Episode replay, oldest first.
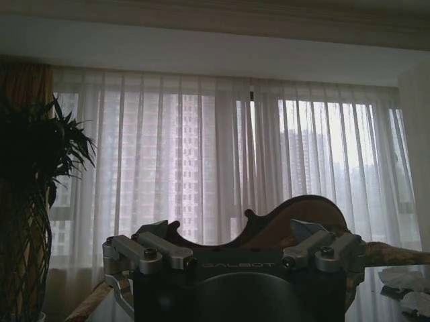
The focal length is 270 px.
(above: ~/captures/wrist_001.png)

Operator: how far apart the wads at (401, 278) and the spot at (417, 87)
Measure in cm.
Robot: 240
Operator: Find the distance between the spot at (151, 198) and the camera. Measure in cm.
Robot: 245
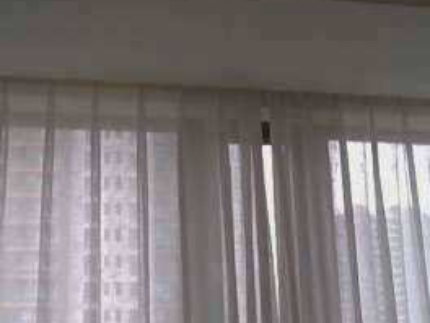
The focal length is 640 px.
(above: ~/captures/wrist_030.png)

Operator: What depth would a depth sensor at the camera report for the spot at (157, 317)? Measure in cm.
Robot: 251
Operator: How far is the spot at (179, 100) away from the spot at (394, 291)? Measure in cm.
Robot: 125
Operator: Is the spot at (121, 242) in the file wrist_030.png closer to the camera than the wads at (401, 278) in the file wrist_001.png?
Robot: Nope
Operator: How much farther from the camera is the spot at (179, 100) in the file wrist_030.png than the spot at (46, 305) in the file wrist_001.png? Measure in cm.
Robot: 68
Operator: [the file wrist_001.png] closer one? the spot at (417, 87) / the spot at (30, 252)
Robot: spot at (30, 252)
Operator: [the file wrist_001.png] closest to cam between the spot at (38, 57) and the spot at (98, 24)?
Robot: spot at (98, 24)
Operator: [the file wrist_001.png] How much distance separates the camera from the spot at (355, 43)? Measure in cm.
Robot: 205
